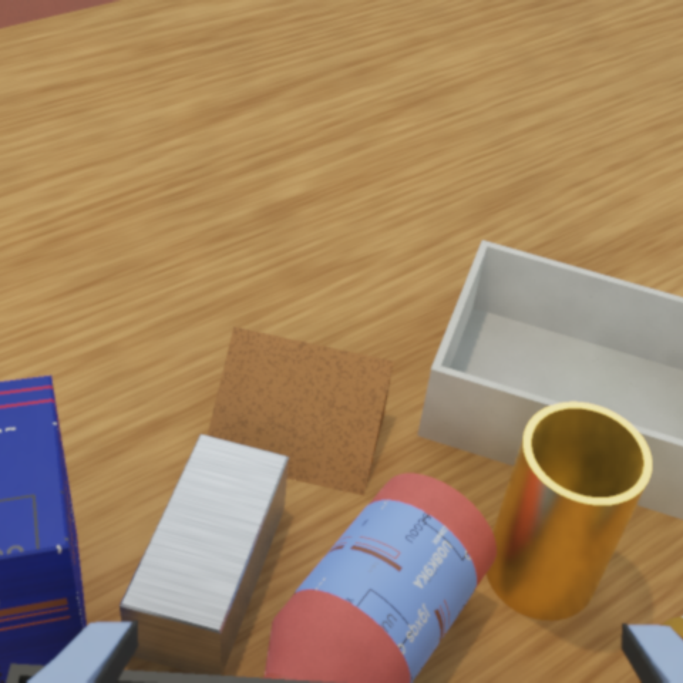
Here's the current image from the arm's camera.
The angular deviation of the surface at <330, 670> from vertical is 57 deg.
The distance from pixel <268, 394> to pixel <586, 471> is 13.1 centimetres.
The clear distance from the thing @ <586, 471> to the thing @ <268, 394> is 5.3 centimetres.
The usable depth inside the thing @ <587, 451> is 7.1 centimetres.
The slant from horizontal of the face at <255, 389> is 37 deg.
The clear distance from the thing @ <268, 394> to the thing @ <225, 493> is 1.3 centimetres.
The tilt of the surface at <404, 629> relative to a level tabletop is 42 deg.
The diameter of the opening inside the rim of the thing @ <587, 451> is 3.9 centimetres.
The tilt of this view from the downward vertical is 45 deg.
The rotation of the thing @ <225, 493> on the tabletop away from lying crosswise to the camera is 75 deg.
